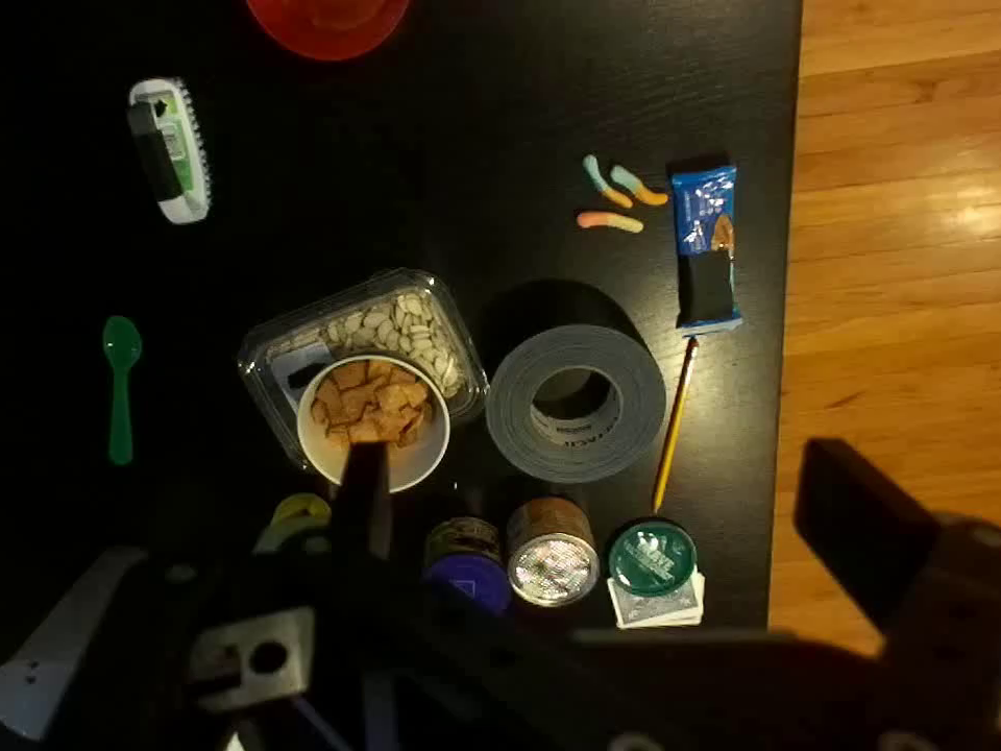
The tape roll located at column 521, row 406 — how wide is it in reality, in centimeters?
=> 15.6
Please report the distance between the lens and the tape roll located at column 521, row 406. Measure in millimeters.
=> 669
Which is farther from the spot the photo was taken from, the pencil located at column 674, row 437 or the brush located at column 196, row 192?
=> pencil
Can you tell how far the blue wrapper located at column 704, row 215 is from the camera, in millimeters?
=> 620
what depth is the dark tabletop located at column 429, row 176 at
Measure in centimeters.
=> 61.6
